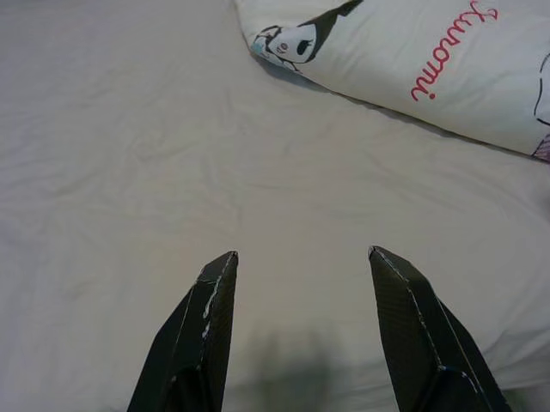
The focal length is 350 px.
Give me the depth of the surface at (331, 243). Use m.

0.399

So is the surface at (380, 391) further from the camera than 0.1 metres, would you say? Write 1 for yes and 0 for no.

1

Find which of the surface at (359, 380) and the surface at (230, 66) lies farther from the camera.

surface at (230, 66)

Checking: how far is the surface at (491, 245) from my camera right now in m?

0.368

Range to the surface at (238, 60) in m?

0.606

